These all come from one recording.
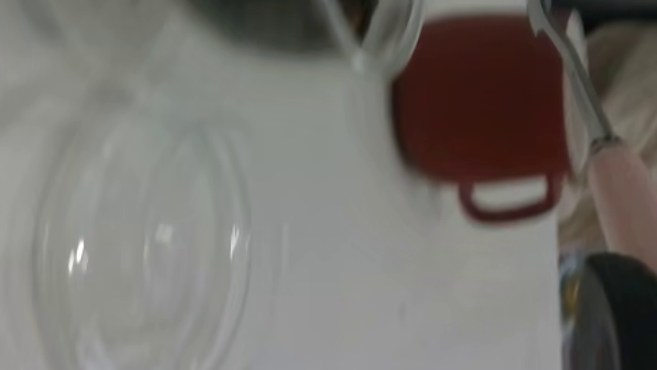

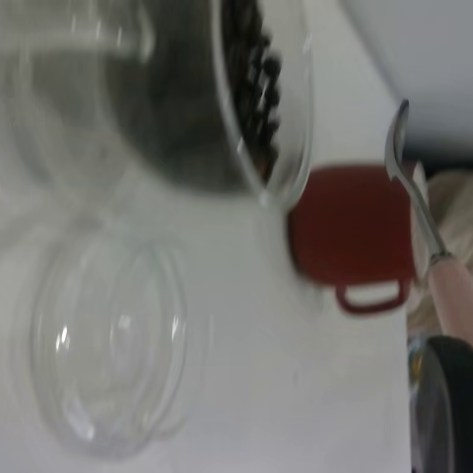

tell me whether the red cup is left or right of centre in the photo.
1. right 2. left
1
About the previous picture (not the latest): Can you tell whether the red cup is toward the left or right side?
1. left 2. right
2
